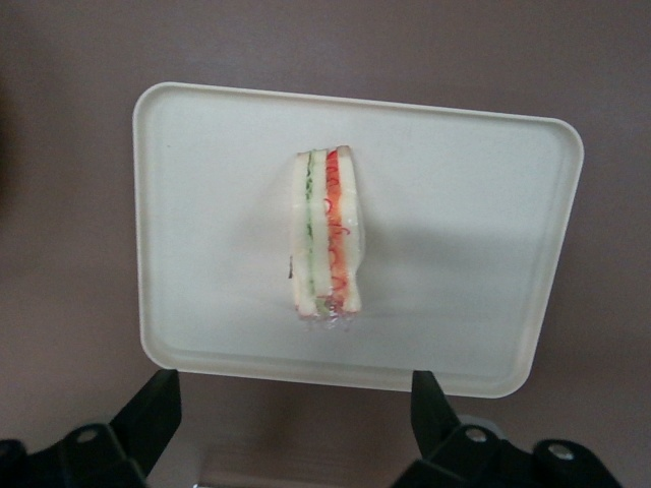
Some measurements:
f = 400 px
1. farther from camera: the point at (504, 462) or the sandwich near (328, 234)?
The sandwich near (328, 234)
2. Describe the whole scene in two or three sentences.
A wrapped sandwich with green and red-orange fillings lies on a white rectangular tray with rounded corners. The tray rests on a plain brownish surface. Two black gripper fingers reach in from the bottom edge of the view.
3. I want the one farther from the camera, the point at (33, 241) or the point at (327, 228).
The point at (33, 241)
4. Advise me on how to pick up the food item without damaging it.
Grip its sides gently, without squeezing.
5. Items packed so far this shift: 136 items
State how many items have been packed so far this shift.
136 items
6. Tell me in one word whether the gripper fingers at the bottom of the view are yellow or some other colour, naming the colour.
Black
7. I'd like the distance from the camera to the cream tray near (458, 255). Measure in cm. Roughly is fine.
36 centimeters
